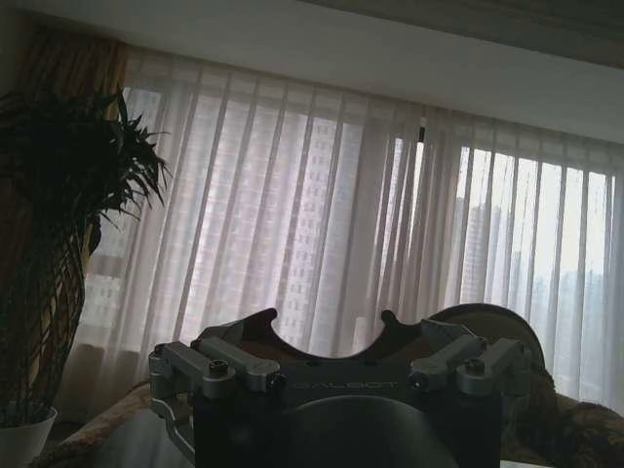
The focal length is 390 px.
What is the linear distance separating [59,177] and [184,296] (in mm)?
998

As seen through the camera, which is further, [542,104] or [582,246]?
[582,246]

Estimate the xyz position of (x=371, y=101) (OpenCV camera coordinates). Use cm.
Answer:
(40.1, -92.7, 258.3)

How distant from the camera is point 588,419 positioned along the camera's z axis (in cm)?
142.8

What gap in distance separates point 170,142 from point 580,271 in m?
2.86

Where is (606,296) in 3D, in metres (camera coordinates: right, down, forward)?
(1.997, 0.391, 2.576)

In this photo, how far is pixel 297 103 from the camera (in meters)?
2.52

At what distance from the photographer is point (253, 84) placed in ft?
8.26

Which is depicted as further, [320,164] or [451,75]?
[320,164]

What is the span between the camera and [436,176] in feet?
8.48

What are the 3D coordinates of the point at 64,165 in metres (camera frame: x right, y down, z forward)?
(-0.996, -0.298, 1.533)

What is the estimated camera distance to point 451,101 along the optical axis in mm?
2361

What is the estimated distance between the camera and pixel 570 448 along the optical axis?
139.6 centimetres

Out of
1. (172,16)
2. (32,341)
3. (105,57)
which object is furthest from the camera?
(105,57)

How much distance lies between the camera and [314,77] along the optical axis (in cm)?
235.9

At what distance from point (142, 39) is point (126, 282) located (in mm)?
1437

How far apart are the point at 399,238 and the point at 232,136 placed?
4.126 ft

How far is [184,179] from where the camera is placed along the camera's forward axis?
94.74 inches

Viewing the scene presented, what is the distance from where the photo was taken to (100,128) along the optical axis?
150.1 centimetres

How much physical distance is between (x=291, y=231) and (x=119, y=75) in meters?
1.41

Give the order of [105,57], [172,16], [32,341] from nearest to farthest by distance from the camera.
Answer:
[32,341]
[172,16]
[105,57]

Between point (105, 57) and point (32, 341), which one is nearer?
point (32, 341)

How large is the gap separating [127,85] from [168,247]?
1066 mm
